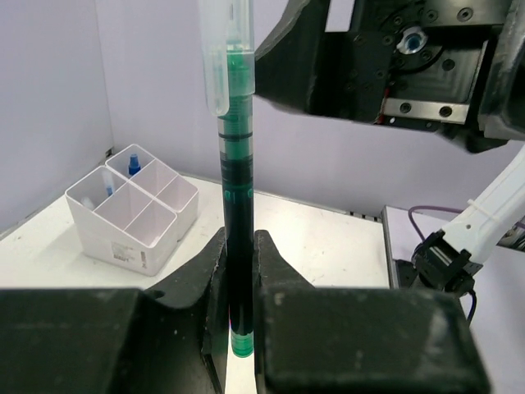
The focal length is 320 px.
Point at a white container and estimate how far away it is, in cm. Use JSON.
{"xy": [130, 229], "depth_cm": 52.1}
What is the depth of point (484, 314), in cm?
58.0
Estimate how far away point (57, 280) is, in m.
0.521
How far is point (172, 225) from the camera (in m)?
0.568
